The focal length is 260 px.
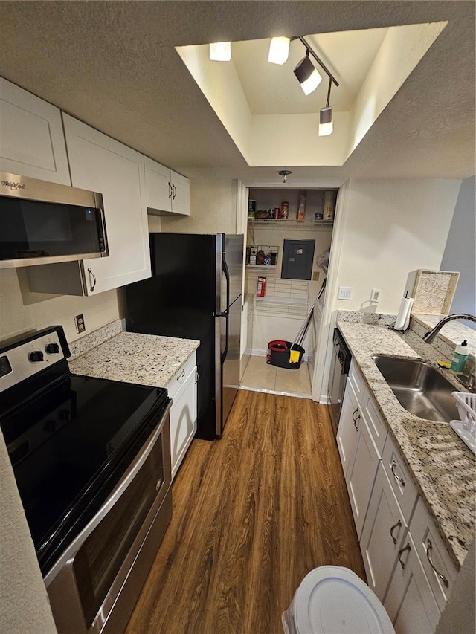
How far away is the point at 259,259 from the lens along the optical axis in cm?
333

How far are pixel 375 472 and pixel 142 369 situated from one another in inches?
51.6

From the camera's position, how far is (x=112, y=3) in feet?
1.94

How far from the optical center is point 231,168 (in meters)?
2.04

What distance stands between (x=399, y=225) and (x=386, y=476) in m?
1.89

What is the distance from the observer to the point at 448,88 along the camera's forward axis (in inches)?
34.2

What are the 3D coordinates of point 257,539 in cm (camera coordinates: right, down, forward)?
(11, 128, 151)

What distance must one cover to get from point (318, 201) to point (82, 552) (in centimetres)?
332

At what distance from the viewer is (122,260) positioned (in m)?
1.49

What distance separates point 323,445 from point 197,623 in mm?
1396

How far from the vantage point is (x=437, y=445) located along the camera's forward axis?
3.33 ft

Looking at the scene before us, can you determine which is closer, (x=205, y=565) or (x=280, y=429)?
(x=205, y=565)

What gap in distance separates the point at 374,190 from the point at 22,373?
262 cm

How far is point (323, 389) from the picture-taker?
273 centimetres

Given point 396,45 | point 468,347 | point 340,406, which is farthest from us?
point 340,406

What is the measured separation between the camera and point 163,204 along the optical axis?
1921 mm

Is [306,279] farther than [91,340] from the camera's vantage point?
Yes

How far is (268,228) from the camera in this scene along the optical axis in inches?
127

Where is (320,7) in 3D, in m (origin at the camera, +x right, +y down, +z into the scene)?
(0.18, -0.69, 0.59)

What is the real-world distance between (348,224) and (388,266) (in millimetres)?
507

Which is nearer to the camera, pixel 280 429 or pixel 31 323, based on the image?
pixel 31 323

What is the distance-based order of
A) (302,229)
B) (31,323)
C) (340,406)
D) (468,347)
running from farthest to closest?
(302,229)
(340,406)
(468,347)
(31,323)

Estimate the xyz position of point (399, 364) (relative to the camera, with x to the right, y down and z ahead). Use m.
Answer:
(1.10, 0.32, 1.78)
